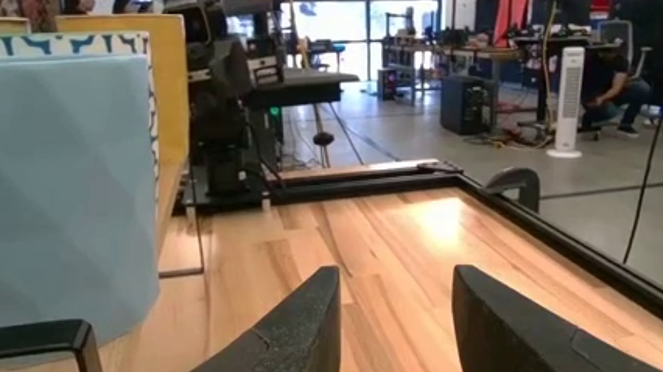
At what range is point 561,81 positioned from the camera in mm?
3840

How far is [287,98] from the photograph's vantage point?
1.21m

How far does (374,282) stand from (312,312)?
1.435 ft

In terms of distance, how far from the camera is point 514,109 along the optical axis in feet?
16.42

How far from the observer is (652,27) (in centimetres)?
409.8

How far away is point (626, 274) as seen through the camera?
47.3cm

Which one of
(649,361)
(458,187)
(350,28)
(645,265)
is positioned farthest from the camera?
(350,28)

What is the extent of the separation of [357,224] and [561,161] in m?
3.84

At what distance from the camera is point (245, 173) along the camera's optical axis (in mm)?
758

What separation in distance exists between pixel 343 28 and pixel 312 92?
4221 mm

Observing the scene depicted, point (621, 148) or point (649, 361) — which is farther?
point (621, 148)

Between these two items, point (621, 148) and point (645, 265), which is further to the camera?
point (621, 148)

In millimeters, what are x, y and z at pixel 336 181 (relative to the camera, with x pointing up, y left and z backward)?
(7, -10, -840)

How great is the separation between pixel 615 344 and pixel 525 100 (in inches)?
206.39

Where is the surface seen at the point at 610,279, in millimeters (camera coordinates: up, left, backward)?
(-92, -277, -484)

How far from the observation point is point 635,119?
4.66 meters

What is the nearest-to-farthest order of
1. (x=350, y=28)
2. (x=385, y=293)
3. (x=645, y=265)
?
(x=385, y=293), (x=645, y=265), (x=350, y=28)

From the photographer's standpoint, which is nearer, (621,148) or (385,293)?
(385,293)

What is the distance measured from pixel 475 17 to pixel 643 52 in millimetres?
1599

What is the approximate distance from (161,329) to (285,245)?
19.9 centimetres

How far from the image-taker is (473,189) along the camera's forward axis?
75.9 cm

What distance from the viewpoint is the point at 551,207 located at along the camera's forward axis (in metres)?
3.09

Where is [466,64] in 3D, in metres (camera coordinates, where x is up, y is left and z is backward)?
(1.262, -1.407, -5.224)
